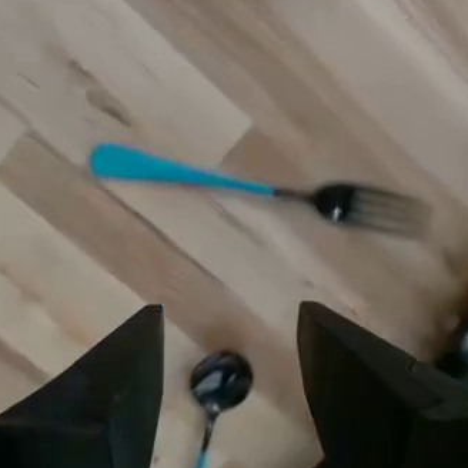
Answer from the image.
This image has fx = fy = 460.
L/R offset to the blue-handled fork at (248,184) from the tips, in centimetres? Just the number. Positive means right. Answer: 2.7
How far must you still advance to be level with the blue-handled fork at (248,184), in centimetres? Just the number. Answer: 18.7
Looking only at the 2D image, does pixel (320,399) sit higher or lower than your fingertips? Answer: lower
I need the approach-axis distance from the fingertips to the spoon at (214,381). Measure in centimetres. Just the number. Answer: 16.7
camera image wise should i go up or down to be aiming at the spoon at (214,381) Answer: down
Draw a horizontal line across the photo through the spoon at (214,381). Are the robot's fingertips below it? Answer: no
